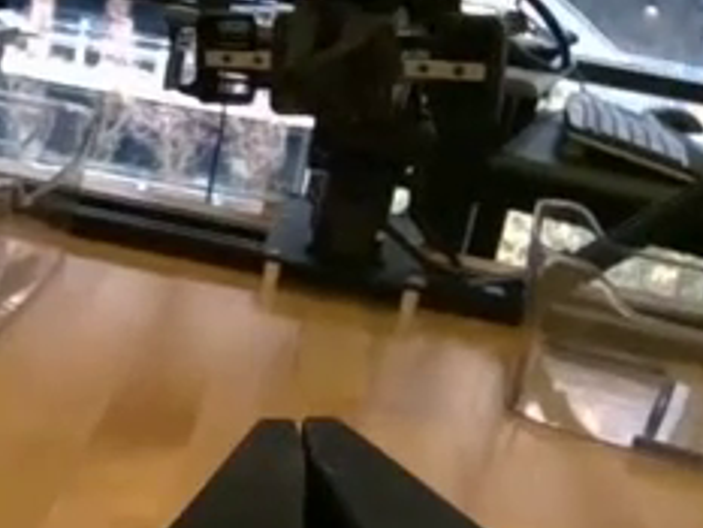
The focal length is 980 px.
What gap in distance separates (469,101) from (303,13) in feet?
0.368

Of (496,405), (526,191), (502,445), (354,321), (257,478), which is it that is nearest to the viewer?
(257,478)

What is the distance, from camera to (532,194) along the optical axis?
1118 mm

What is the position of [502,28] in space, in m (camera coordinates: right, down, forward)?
(0.086, -0.139, 0.600)

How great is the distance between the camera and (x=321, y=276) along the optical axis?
762 millimetres

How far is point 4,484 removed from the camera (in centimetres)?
41.4

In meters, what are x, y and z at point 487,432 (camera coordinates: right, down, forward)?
(0.076, 0.099, 0.583)

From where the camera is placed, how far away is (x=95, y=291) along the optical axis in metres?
0.654

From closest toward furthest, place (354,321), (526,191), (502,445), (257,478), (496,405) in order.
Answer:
(257,478) → (502,445) → (496,405) → (354,321) → (526,191)

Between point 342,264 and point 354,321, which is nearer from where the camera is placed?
point 354,321

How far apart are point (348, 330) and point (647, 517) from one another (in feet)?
0.784

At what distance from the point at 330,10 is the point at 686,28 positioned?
128.45 inches

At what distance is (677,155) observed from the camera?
1.145m

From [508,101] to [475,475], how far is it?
27.35 inches

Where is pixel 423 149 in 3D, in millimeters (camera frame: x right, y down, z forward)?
(51, -86, 753)

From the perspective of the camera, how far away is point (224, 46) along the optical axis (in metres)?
0.615

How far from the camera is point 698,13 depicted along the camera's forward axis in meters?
3.559

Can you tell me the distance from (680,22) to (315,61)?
3284mm

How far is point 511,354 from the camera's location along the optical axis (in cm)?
71.8

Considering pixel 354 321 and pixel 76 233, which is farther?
pixel 76 233

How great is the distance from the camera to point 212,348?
23.93 inches

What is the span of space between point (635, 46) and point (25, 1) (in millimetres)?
2109
